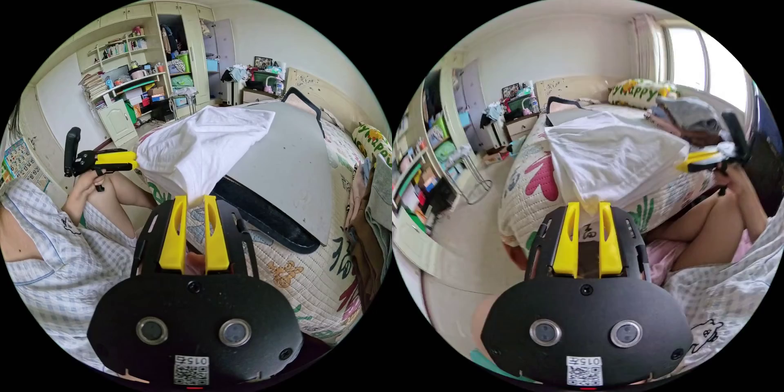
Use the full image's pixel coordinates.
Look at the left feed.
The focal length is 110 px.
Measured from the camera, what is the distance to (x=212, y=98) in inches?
81.91

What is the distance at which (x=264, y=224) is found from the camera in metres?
0.148

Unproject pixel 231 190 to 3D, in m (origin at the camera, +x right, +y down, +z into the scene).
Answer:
(0.059, -0.014, 0.188)

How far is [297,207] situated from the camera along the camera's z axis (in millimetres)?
147

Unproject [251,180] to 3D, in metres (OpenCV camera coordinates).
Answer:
(0.100, -0.031, 0.189)

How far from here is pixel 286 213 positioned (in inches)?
5.69

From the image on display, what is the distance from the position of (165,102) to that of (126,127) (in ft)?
2.627

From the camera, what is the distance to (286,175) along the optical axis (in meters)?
0.187

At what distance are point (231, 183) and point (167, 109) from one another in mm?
2184

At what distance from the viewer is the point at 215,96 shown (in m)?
2.148

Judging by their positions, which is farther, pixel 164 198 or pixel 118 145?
pixel 118 145

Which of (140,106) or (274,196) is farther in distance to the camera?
(140,106)

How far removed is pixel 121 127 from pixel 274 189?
2.149 m

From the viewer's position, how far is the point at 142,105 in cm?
156.6

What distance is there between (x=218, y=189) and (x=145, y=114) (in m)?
2.429

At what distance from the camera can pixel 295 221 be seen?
0.135 m

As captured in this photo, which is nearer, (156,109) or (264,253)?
(264,253)
